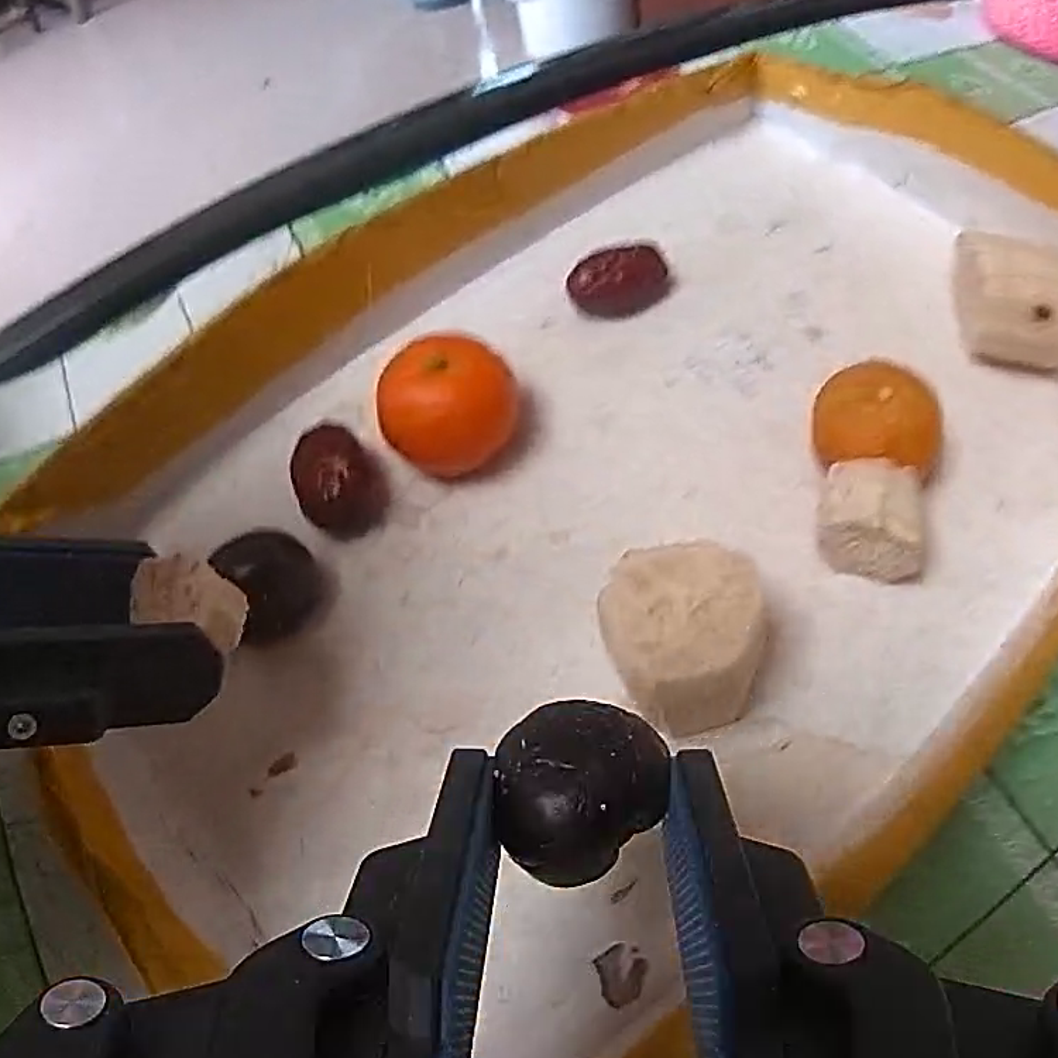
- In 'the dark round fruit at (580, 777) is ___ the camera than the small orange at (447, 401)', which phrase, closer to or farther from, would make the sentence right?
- closer to
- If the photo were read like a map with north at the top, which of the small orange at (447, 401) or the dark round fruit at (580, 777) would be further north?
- the small orange
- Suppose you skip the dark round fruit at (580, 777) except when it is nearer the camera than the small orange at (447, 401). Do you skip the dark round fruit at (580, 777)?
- no
